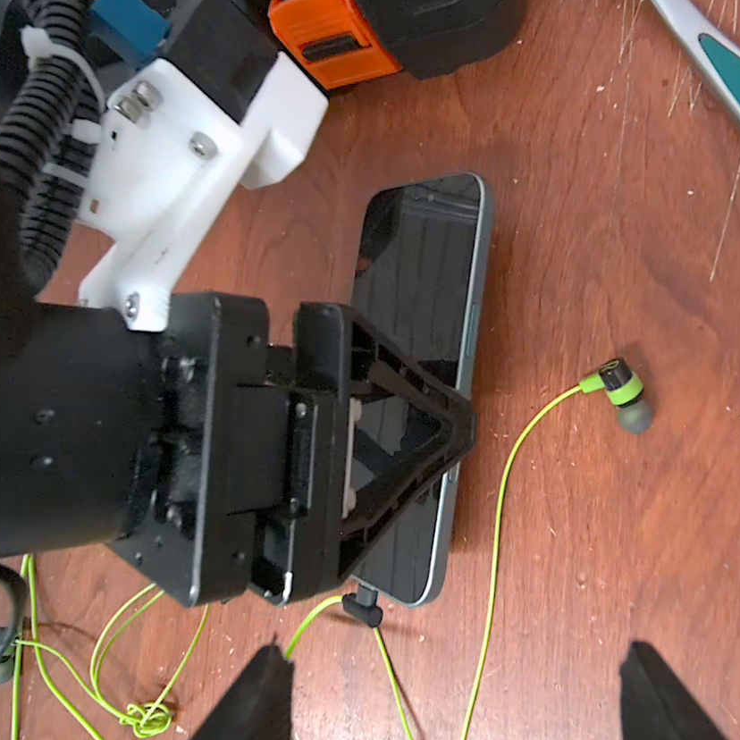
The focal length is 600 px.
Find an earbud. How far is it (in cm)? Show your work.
Location: (615, 376)
Edges: (598, 370), (651, 423)
Size in pixels = √((651 − 598)² + (423 − 370)²) = 75 px
Real size ≈ 2.5 cm
Depth = focal length × real size / size in pixels = 600 × 2.5 / 75 = 20.0 cm
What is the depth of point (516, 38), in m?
0.256
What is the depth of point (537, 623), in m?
0.216
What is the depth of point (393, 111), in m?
0.274
